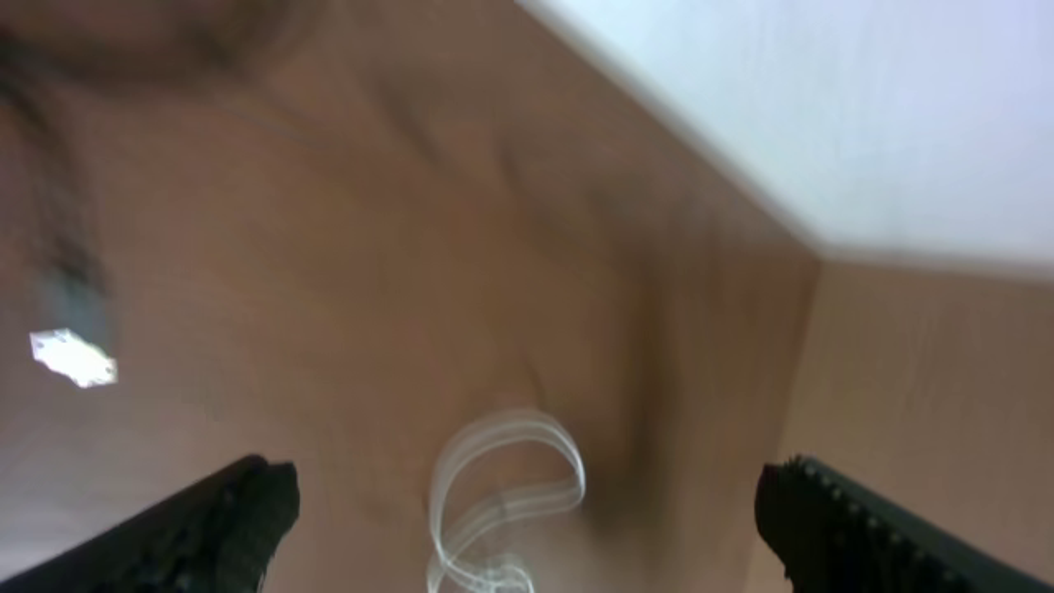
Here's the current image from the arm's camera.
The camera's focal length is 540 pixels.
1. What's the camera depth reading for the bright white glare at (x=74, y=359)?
It's roughly 21.4 cm from the lens.
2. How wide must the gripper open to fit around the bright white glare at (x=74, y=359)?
It's about 1.5 cm across.
